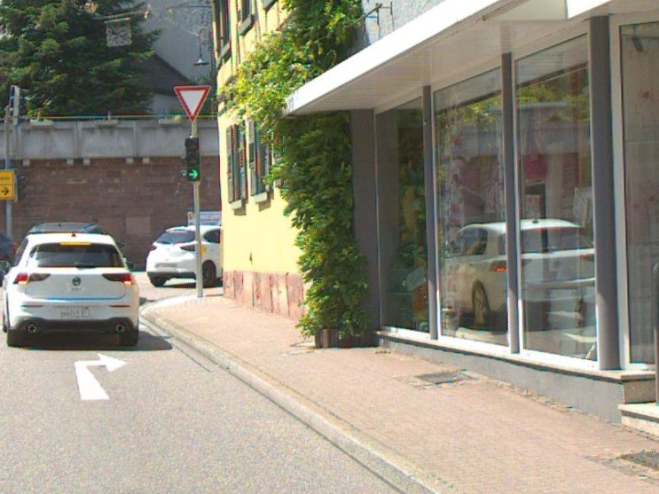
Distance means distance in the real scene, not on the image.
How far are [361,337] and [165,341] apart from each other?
425 centimetres

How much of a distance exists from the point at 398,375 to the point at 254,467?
393cm

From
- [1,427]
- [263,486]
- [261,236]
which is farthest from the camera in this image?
[261,236]

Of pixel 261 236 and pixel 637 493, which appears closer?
pixel 637 493

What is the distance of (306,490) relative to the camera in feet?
28.3

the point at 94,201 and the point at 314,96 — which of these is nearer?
the point at 314,96

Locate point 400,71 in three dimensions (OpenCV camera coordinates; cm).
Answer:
(64, -152, 1305)

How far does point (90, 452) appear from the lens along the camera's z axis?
32.7 ft

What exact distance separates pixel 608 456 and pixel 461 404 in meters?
2.49

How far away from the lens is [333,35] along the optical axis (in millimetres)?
16351

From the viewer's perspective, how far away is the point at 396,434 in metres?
10.1

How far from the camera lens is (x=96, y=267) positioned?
1831 cm

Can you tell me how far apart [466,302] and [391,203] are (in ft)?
6.60

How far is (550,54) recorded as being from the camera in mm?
12258

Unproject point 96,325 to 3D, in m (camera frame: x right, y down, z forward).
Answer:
(-3.00, 0.97, 18.35)

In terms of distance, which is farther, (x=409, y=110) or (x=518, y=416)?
(x=409, y=110)

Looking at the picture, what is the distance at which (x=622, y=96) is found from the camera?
10.3 m

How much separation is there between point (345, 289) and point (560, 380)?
17.8ft

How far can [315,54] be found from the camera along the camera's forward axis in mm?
16365

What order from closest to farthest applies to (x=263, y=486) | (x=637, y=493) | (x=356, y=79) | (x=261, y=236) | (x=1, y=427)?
(x=637, y=493), (x=263, y=486), (x=1, y=427), (x=356, y=79), (x=261, y=236)

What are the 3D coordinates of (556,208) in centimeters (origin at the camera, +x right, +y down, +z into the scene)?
(202, -33, 1282)

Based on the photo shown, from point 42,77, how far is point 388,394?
48903 millimetres

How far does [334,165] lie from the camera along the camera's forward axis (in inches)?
650
